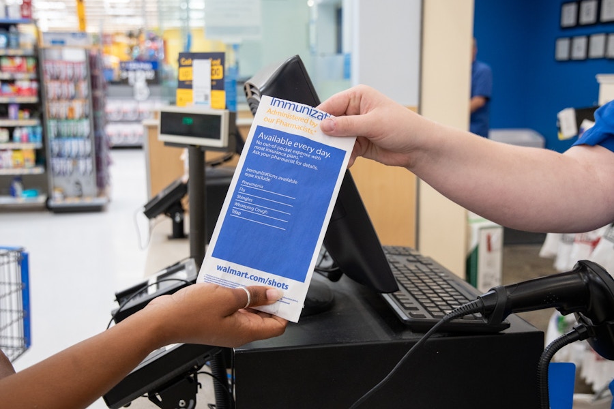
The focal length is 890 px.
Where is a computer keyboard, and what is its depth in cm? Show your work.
Location: (430, 294)
Edges: (383, 249), (498, 330)
Apparent size = sqrt((498 - 383)^2 + (330 - 249)^2) = 141 px
Real size ≈ 20.7 cm
Distance = focal length * real size / apparent size = 890 * 20.7 / 141 = 130.7 cm
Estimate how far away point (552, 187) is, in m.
1.289
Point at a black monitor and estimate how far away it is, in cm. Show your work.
Location: (348, 204)
Edges: (273, 65), (377, 290)
Apparent size = sqrt((377 - 273)^2 + (290 - 65)^2) = 248 px
Real size ≈ 33.9 cm
Distance = focal length * real size / apparent size = 890 * 33.9 / 248 = 121.7 cm
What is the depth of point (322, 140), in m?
1.112
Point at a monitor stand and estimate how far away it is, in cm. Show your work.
Location: (317, 298)
Edges: (310, 315), (324, 281)
Apparent size = sqrt((324 - 310)^2 + (315 - 281)^2) = 37 px
Real size ≈ 5.2 cm
Distance = focal length * real size / apparent size = 890 * 5.2 / 37 = 125.1 cm
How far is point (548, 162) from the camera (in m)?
1.301
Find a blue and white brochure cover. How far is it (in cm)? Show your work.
Location: (279, 204)
Edges: (258, 308), (305, 105)
Apparent size = sqrt((305 - 258)^2 + (308 - 105)^2) = 208 px
Real size ≈ 25.7 cm
Distance = focal length * real size / apparent size = 890 * 25.7 / 208 = 110.0 cm
